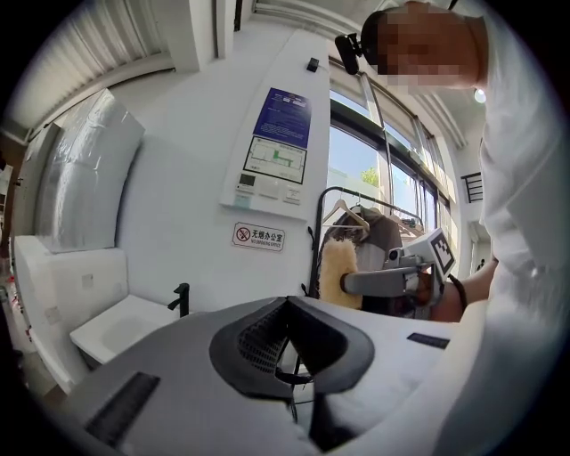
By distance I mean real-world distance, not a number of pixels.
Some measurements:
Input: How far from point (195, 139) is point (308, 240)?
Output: ~0.826 m
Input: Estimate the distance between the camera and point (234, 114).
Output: ~0.624 m
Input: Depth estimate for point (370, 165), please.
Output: ~1.314 m
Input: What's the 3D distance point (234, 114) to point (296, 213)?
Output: ~0.696 m
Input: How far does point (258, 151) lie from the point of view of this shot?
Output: ~0.620 m
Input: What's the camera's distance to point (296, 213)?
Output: ~0.647 m
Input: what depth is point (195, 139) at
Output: ~0.572 m
